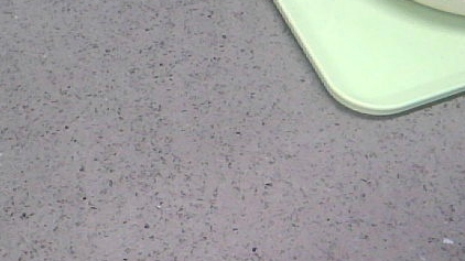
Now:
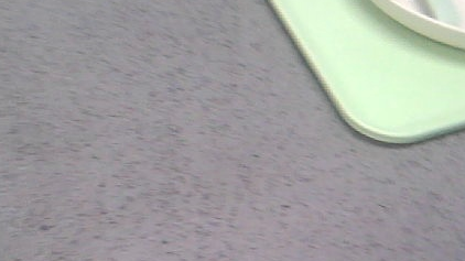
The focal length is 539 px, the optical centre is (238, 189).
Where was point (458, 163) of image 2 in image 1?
[444, 133]
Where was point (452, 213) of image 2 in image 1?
[436, 186]
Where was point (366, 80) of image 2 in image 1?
[350, 49]
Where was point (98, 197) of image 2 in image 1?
[79, 182]
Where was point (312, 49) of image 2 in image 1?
[294, 17]
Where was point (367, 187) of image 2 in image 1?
[350, 162]
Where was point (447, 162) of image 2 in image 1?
[433, 133]
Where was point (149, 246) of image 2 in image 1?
[131, 230]
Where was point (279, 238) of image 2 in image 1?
[261, 218]
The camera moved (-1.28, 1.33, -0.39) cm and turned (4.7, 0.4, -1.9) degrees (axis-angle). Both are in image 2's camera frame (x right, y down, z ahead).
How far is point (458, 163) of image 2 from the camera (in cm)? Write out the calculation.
Same point in image 1: (444, 133)
Lens distortion: small
With the camera's turn undone = (444, 133) rotated by (-4.7, -0.4, 1.9) degrees = (440, 184)
Parallax in y = 184 - 163 = 21 px
Pixels from centre = 184 - 189 = -5 px
Depth = (focal length * move down - pixels from centre * move ahead) / parallax = (539 * 1.33 - (-5) * (-0.39)) / 21 = (716.87 - 1.95) / 21 = 714.92 / 21 = 34.0 cm
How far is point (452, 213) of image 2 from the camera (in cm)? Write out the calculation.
Same point in image 1: (436, 186)
Lens distortion: small
With the camera's turn undone = (436, 186) rotated by (-4.7, -0.4, 1.9) degrees = (432, 237)
Parallax in y = 237 - 213 = 24 px
Pixels from centre = 237 - 189 = 48 px
Depth = (focal length * move down - pixels from centre * move ahead) / parallax = (539 * 1.33 - 48 * (-0.39)) / 24 = (716.87 - (-18.72)) / 24 = 735.59 / 24 = 30.6 cm
